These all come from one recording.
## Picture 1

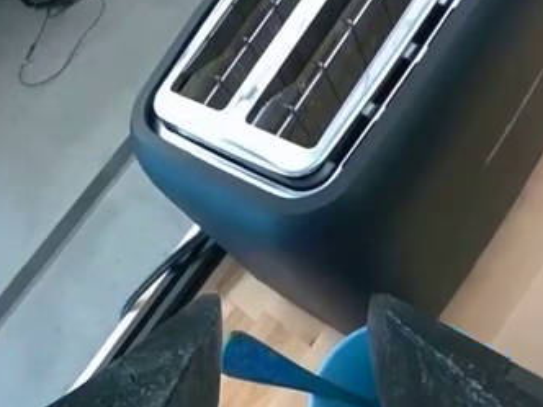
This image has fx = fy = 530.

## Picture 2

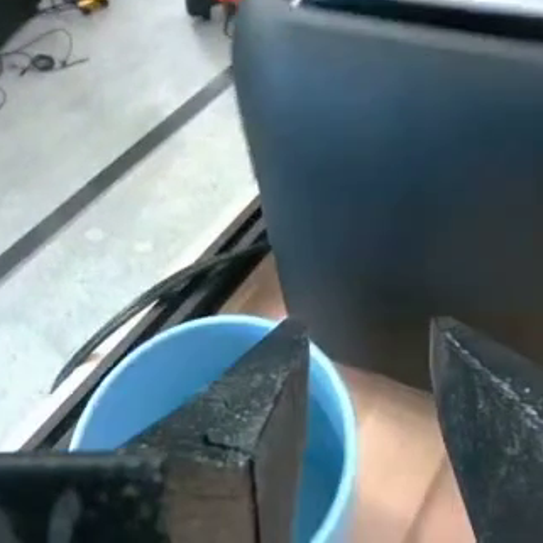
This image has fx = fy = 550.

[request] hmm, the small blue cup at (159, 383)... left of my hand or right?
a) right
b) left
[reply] b
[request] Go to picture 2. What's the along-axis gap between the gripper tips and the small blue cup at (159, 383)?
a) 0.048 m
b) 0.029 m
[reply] a
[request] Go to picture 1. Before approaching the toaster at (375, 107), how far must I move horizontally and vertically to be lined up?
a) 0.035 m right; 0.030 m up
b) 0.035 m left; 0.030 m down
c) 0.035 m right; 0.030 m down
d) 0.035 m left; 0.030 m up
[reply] a
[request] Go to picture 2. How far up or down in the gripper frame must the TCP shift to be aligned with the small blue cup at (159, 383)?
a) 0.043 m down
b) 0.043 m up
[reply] a
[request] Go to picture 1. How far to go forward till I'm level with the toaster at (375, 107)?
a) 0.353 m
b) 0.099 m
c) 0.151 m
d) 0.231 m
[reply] b
